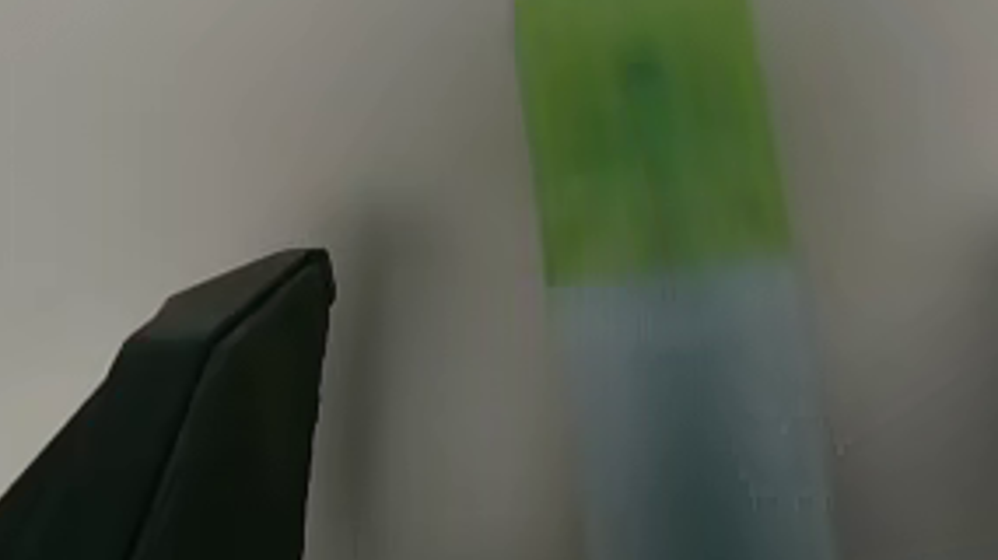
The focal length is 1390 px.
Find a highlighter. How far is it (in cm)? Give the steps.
Location: (684, 372)
Opposite edges: (567, 415), (817, 380)
Apparent size = √((817 - 567)² + (415 - 380)²) = 252 px
Physical size ≈ 2.6 cm
Distance = focal length × physical size / apparent size = 1390 × 2.6 / 252 = 14.3 cm
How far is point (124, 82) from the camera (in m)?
0.159
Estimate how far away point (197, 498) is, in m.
0.091
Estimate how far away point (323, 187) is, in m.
0.155
